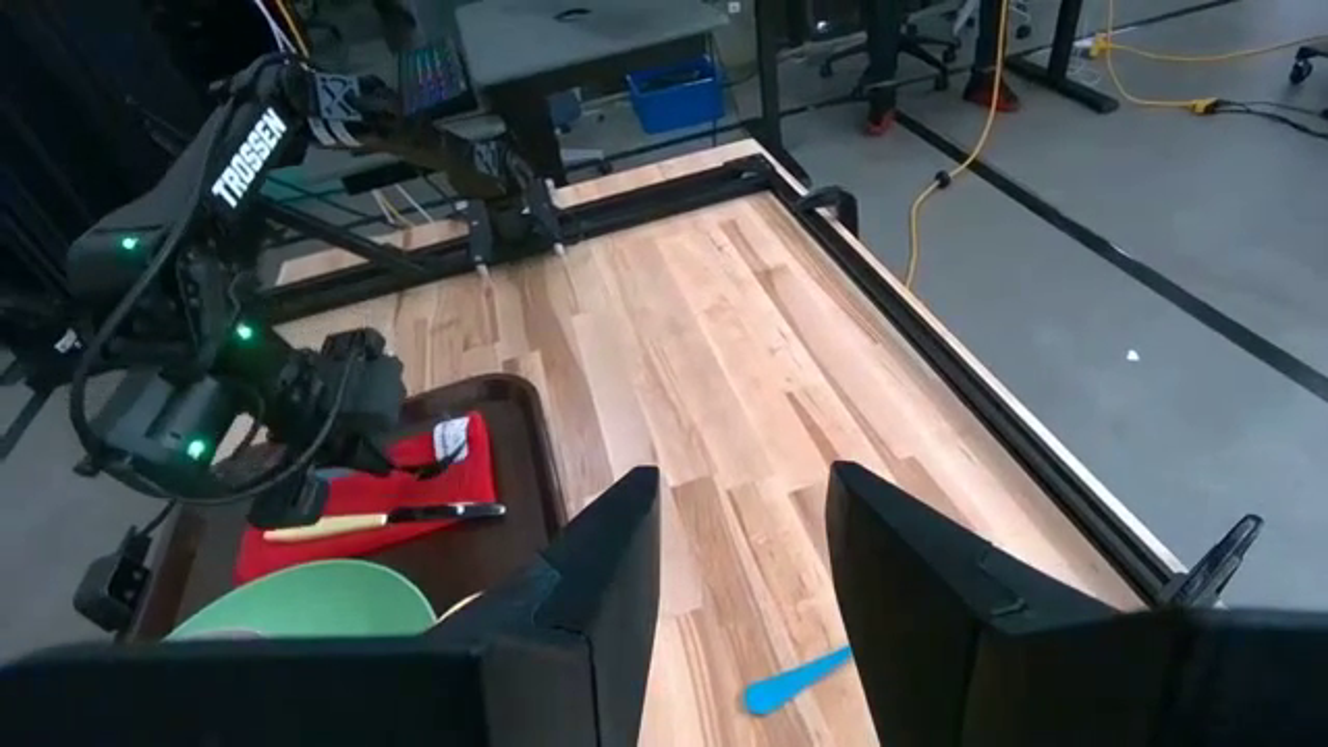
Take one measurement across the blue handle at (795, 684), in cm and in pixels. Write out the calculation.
Real span: about 6.6 cm
Opposite edges: (745, 704), (839, 667)
Span in the image = sqrt((839 - 745)^2 + (704 - 667)^2) = 101 px
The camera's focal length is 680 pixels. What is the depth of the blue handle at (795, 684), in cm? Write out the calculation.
Depth = focal length * real span / span in the image = 680 * 6.6 / 101 = 44.4 cm
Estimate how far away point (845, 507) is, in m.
0.090
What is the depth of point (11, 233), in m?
2.163
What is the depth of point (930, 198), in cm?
250.5
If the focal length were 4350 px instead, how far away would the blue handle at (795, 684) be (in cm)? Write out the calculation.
Depth = focal length * real span / span in the image = 4350 * 6.6 / 101 = 284.3 cm
